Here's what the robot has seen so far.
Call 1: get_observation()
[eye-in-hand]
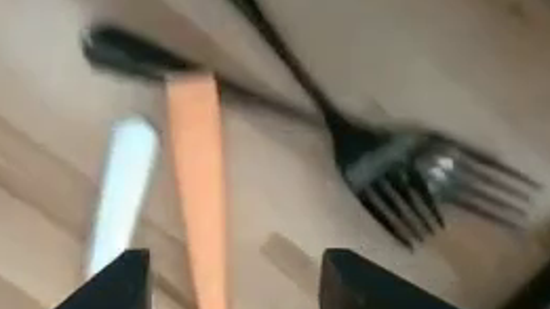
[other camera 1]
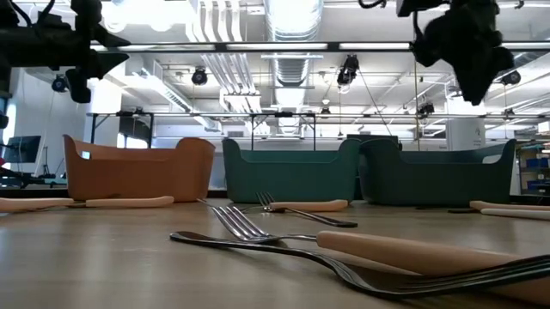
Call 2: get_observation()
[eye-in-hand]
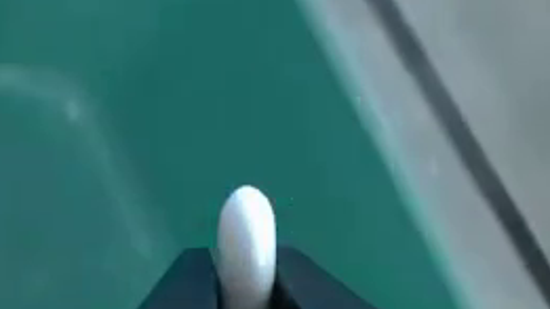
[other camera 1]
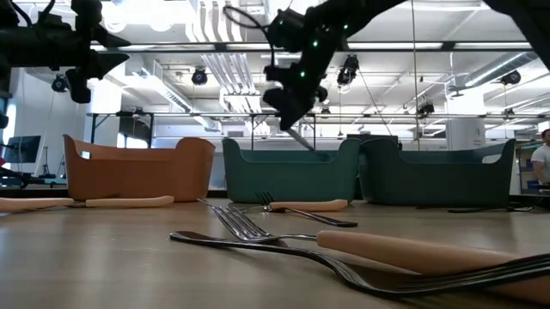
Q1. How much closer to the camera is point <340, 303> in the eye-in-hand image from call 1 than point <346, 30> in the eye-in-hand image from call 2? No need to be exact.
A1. 58 in

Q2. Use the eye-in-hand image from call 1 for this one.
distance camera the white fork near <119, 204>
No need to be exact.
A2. 10 in

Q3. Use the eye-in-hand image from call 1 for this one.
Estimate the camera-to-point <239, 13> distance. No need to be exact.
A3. 10 in

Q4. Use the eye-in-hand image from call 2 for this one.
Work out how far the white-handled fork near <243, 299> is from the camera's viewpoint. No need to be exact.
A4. 4 in

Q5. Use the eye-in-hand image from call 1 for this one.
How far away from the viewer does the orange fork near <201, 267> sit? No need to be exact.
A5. 11 in

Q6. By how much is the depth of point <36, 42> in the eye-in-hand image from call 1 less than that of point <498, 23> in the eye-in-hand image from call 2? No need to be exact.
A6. 64 in

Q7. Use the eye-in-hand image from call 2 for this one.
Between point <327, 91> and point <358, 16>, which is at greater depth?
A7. point <358, 16>

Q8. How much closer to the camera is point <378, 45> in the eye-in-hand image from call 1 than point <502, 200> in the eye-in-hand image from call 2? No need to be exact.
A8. 55 in

